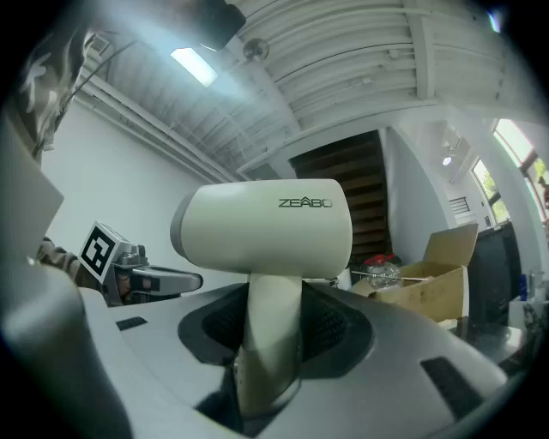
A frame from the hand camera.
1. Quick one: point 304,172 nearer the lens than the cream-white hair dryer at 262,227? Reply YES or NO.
NO.
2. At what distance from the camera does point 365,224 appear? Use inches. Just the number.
81.3
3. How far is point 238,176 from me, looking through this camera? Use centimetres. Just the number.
223.7
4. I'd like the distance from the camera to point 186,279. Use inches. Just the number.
6.5
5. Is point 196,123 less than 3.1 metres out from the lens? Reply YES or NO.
YES.
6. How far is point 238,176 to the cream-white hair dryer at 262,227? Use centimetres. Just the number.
239.3
